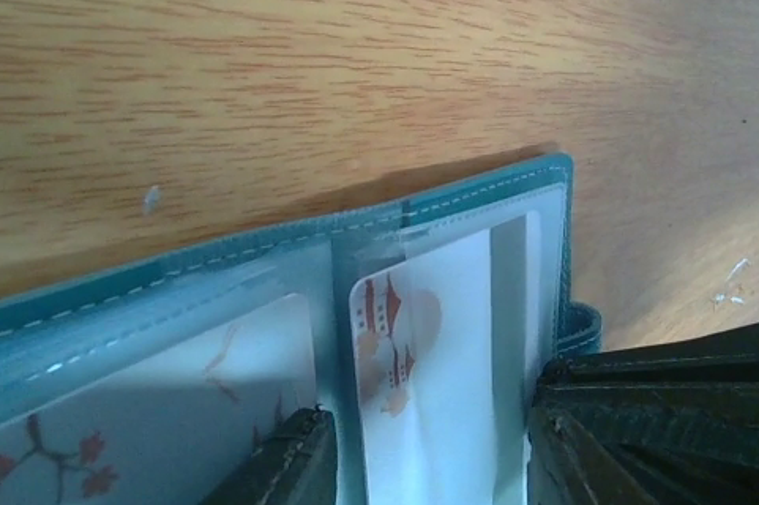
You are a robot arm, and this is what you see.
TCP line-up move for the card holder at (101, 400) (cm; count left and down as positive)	[+3.9, -2.1]
